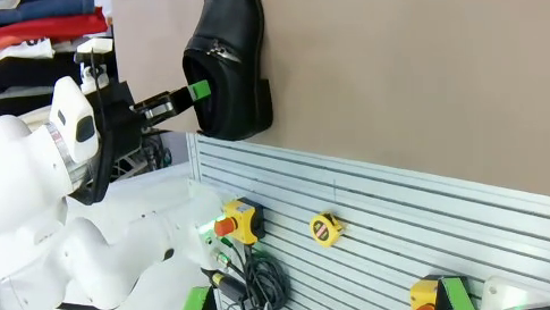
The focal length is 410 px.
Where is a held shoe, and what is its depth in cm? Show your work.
Pixel: (230, 48)
Edge pixels: (185, 49), (262, 42)
Size in pixels = sqrt((262 - 185)**2 + (49 - 42)**2) = 77 px
Physical size ~ 10.3 cm
Depth = focal length * physical size / size in pixels = 410 * 10.3 / 77 = 54.8 cm
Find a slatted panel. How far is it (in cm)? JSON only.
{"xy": [411, 224], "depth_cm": 62.7}
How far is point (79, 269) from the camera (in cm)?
73.2
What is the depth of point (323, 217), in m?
0.735
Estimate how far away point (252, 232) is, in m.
0.884
